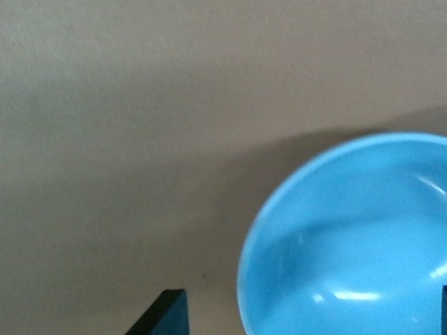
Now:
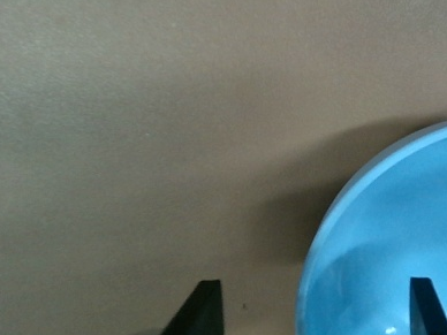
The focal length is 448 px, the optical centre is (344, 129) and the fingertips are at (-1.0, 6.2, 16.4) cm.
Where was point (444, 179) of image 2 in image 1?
[372, 178]
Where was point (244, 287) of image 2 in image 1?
[205, 259]
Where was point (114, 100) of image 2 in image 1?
[108, 95]
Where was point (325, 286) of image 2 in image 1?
[268, 259]
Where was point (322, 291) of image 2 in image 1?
[265, 263]
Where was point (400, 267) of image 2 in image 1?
[333, 249]
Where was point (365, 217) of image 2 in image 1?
[304, 205]
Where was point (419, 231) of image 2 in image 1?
[350, 221]
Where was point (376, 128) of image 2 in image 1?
[322, 133]
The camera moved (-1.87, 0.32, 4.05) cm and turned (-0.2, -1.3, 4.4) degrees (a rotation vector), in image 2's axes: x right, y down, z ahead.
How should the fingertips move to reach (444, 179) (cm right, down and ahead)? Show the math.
Same point in image 1: (372, 178)
Lens distortion: small
With the camera's turn undone = (372, 178) rotated by (0.2, 1.3, -4.4) degrees = (386, 174)
Shift in x = 386 - 444 = -58 px
Pixels from centre = 386 - 344 = 42 px
Depth = (focal length · move right - pixels from centre · move ahead) / shift = (448 · (-1.87) - 42 · 4.05) / (-58) = (-837.76 - 170.1) / (-58) = -1007.86 / (-58) = 17.4 cm
Right of the camera = (x - centre x) · depth / focal length = (444 - 344) · 17.4 / 448 = 3.9 cm
Down from the camera = (y - centre y) · depth / focal length = (179 - 129) · 17.4 / 448 = 1.9 cm
From the fingertips = (right, down, depth) - fingertips = (3.9, 1.9, 17.4) - (-1.0, 6.2, 16.4) = (4.9, -4.3, 1.0) cm
If I closed now, would that point be between the fingertips? no
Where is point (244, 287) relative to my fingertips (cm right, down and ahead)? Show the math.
Same point in image 1: (205, 259)
Lens distortion: small
With the camera's turn undone = (205, 259) rotated by (0.2, 1.3, -4.4) degrees = (226, 266)
Shift in y = 266 - 287 = -21 px
Pixels from centre = 266 - 129 = 137 px
Depth = (focal length · move down - pixels from centre · move ahead) / shift = (448 · 0.32 - 137 · 4.05) / (-21) = (143.36 - 554.85) / (-21) = -411.49 / (-21) = 19.6 cm
Right of the camera = (x - centre x) · depth / focal length = (244 - 344) · 19.6 / 448 = -4.4 cm
Down from the camera = (y - centre y) · depth / focal length = (287 - 129) · 19.6 / 448 = 6.9 cm
From the fingertips = (right, down, depth) - fingertips = (-4.4, 6.9, 19.6) - (-1.0, 6.2, 16.4) = (-3.4, 0.7, 3.2) cm
If I closed now, would that point be between the fingertips? no
